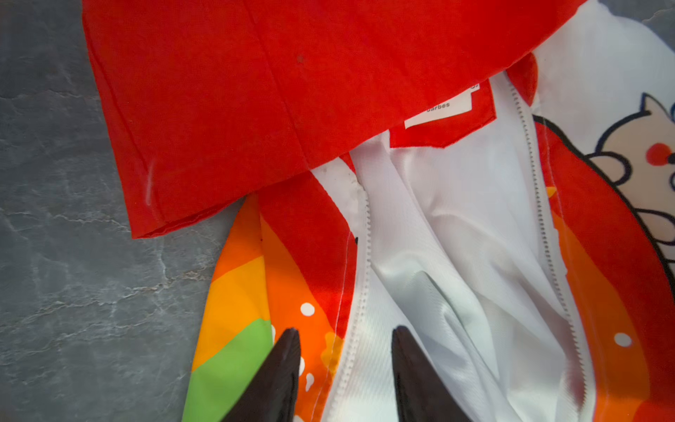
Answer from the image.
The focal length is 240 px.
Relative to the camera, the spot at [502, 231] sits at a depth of 0.172 m.
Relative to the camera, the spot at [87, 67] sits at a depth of 0.143 m.
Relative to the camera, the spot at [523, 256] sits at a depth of 0.171 m.
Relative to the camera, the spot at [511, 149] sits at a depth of 0.171 m.
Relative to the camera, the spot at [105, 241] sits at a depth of 0.149 m.
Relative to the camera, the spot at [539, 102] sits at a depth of 0.161 m.
